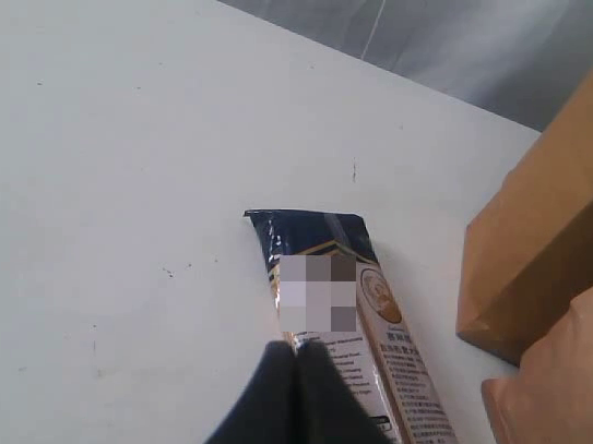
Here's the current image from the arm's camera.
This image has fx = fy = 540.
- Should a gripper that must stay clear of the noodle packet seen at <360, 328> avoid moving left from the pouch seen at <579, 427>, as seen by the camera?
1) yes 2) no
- 1
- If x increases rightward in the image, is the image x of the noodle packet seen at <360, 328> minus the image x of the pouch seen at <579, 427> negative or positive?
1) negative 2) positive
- 1
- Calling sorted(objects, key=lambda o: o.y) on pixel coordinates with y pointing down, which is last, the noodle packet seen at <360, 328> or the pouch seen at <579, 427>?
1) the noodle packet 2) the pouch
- 2
